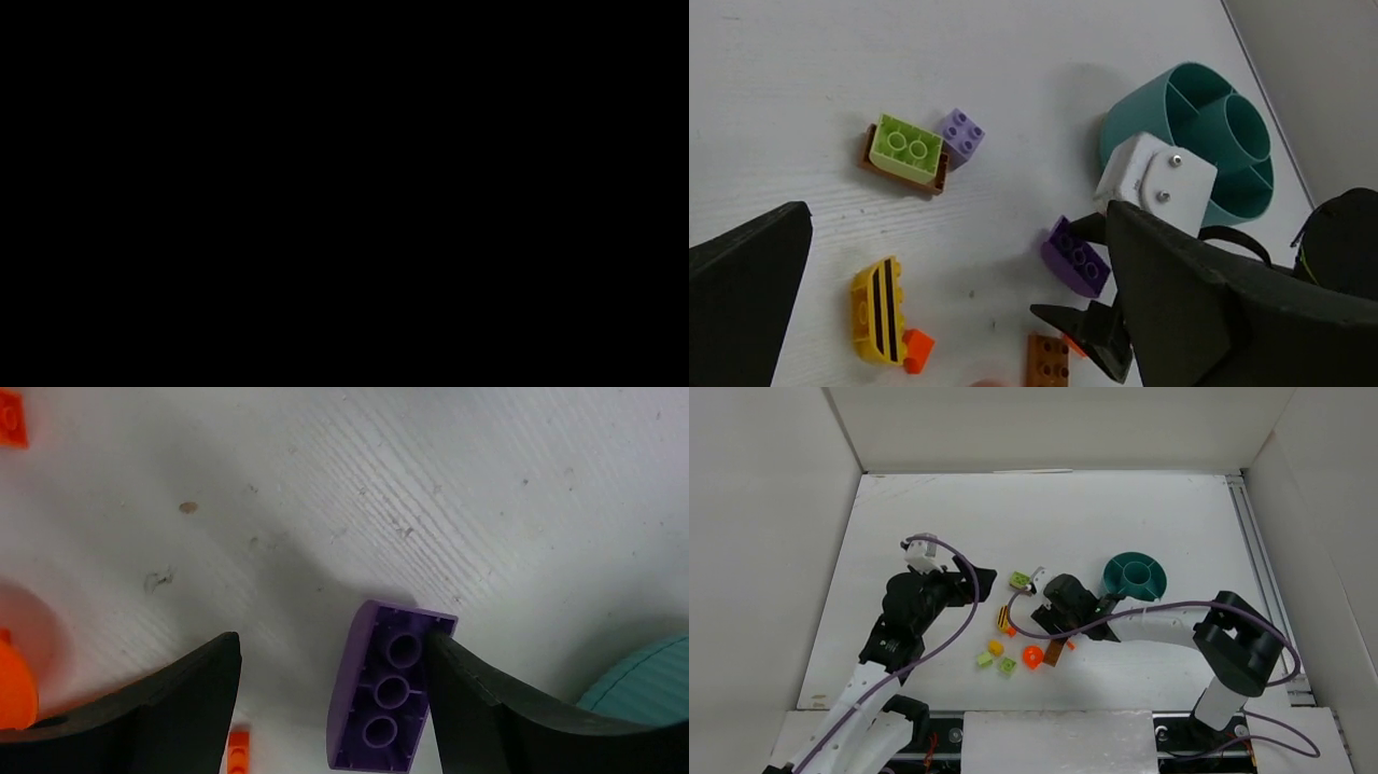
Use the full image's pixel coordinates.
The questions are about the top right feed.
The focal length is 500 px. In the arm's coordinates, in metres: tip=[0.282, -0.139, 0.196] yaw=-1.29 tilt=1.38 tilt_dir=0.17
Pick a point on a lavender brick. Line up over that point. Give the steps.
Lavender brick: at (961, 134)
Going straight down, the gripper lands at: (803, 307)
Gap right in the picture ≈ 0.093 m
Gap up in the picture ≈ 0.134 m
Picture right, in the arm's axes = (cos(yaw), sin(yaw)) = (cos(-1.29), sin(-1.29)) = (0.277, -0.961)
Picture up, in the arm's axes = (-sin(yaw), cos(yaw)) = (0.961, 0.277)
Move = gap right · picture right + gap up · picture up = 0.093 · (0.277, -0.961) + 0.134 · (0.961, 0.277) = (0.155, -0.052) m
Goal = tip + move = (0.282, -0.139) + (0.155, -0.052) = (0.437, -0.191) m
Distance to move = √(0.155² + (-0.052)²) = 0.163 m
Lined up before moving (within 0.02 m)? 0.163 ≥ 0.02, so no
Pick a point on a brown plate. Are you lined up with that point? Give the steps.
Brown plate: at (1047, 381)
Going straight down, the gripper lands at: (803, 307)
Gap right in the picture ≈ 0.176 m
Gap up in the picture ≈ -0.037 m
Picture right, in the arm's axes = (cos(yaw), sin(yaw)) = (cos(-1.29), sin(-1.29)) = (0.277, -0.961)
Picture up, in the arm's axes = (-sin(yaw), cos(yaw)) = (0.961, 0.277)
Move = gap right · picture right + gap up · picture up = 0.176 · (0.277, -0.961) + (-0.037) · (0.961, 0.277) = (0.013, -0.179) m
Goal = tip + move = (0.282, -0.139) + (0.013, -0.179) = (0.295, -0.318) m
Distance to move = √(0.013² + (-0.179)²) = 0.179 m
Lined up (within 0.02 m)? 0.179 ≥ 0.02, so no
